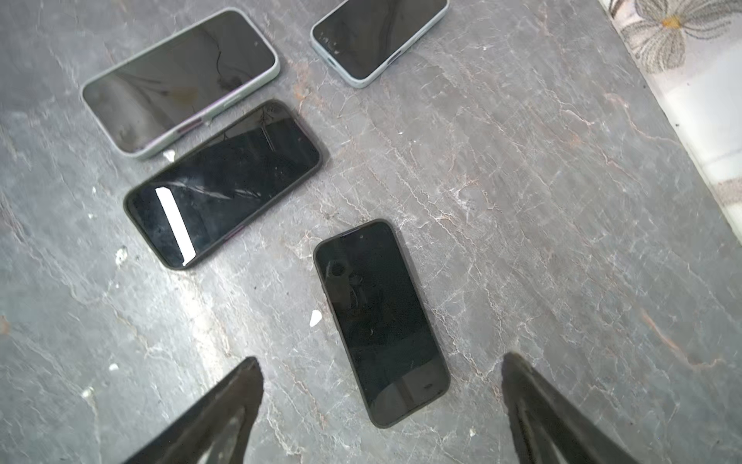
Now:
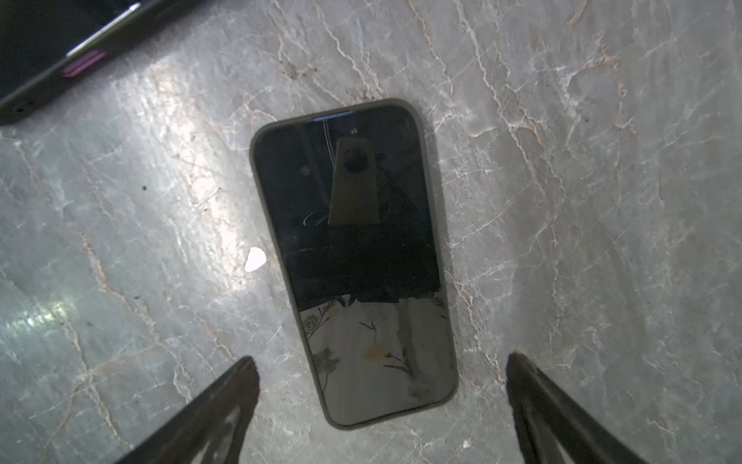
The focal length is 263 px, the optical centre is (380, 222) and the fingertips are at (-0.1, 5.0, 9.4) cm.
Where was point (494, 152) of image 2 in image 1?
[432, 233]
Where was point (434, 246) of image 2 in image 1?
[414, 288]
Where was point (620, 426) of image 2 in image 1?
[573, 394]
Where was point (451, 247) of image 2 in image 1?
[423, 288]
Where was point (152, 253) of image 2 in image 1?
[258, 326]
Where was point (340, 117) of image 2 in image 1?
[354, 232]
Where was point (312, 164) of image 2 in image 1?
[344, 258]
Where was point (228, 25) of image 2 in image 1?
[297, 203]
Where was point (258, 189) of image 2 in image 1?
[319, 274]
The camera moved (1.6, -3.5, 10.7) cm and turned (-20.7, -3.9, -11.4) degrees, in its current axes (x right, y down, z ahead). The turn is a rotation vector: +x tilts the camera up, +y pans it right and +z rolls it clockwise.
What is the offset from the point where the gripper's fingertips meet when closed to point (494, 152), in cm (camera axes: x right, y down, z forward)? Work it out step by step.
Same point in image 1: (432, 233)
Lens distortion: small
With the camera's turn undone = (432, 233) rotated by (20.7, 3.9, 11.4) degrees = (460, 148)
Disparity in x = 460 - 494 = -34 px
Pixels from centre = 460 - 380 = 80 px
Depth = (focal length · move right - pixels from centre · move ahead) / disparity = (263 · 1.6 - 80 · 10.7) / (-34) = (420.8 - 856) / (-34) = -435.2 / (-34) = 12.8 cm
Right of the camera ≈ 5.5 cm
Down from the camera ≈ -3.2 cm
Offset = (right, down, depth) - fingertips = (5.5, -3.2, 12.8) - (-0.1, 5.0, 9.4) = (5.6, -8.2, 3.4) cm
Between the fingers? no
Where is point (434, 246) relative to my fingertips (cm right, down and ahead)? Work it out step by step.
Same point in image 1: (414, 288)
Lens distortion: small, but non-square pixels can throw off triangulation
Estimated depth ≈ 12.9 cm
Right of the camera = (x - centre x) · depth / focal length = (434 - 380) · 12.9 / 263 = 2.6 cm
Down from the camera = (y - centre y) · depth / focal length = (246 - 222) · 12.9 / 263 = 1.2 cm
Offset = (right, down, depth) - fingertips = (2.6, 1.2, 12.9) - (-0.1, 5.0, 9.4) = (2.7, -3.8, 3.5) cm
Between the fingers? no
